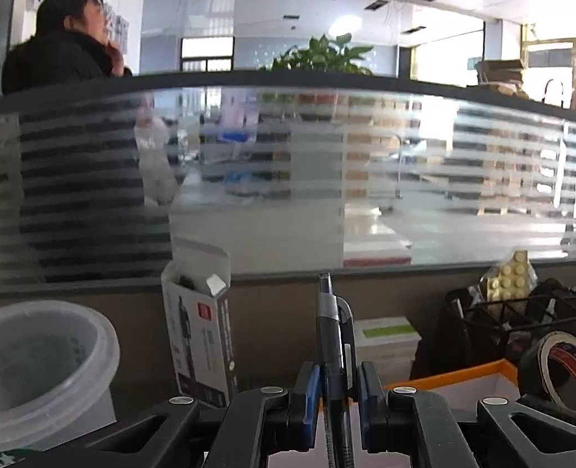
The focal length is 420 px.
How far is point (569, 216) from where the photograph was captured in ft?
1.603

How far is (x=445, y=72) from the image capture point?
494.8 centimetres

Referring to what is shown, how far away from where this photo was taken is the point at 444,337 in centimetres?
44.9

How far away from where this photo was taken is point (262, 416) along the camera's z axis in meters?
0.086

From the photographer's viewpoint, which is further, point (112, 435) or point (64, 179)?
point (64, 179)

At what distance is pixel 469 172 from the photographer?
451mm

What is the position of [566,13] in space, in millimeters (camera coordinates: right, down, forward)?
(3125, -2719, 3578)

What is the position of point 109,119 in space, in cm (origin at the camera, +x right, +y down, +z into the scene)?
(-18.1, -11.7, 38.2)

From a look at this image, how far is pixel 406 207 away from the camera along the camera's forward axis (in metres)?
0.454

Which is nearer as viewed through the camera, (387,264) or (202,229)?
(202,229)

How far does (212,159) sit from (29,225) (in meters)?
0.220

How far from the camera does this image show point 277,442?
9.3cm

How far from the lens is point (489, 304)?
0.446 metres

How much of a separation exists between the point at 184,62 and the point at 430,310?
4.897 m

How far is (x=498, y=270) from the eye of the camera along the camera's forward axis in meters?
0.478

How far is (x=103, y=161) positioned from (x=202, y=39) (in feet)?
15.914

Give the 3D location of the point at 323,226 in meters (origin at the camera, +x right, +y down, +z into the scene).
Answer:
(0.038, -0.008, 0.448)

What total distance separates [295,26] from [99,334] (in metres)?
5.110

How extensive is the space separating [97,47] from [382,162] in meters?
0.878

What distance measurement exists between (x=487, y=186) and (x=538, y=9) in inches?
196.70

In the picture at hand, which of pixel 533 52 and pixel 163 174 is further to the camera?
pixel 533 52

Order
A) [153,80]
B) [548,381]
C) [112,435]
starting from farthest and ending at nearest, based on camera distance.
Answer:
[153,80] → [548,381] → [112,435]

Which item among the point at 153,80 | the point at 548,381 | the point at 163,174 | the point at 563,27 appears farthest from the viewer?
the point at 563,27
